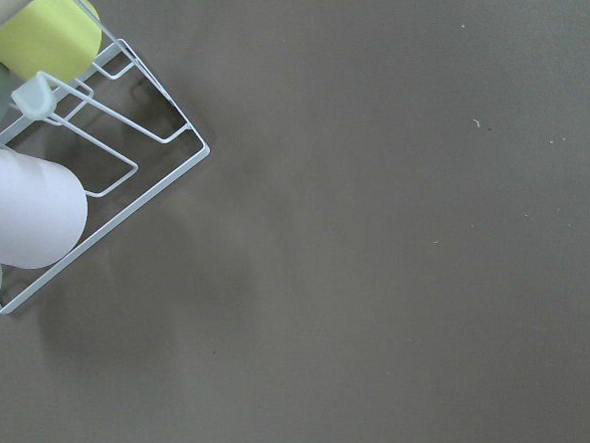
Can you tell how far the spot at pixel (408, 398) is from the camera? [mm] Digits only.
353
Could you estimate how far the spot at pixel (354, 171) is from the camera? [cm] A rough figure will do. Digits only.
39
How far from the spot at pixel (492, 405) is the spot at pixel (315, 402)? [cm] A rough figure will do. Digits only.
13
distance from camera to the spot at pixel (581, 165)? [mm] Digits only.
367
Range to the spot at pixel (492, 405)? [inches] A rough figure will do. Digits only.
14
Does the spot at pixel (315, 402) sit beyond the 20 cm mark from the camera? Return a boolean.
True
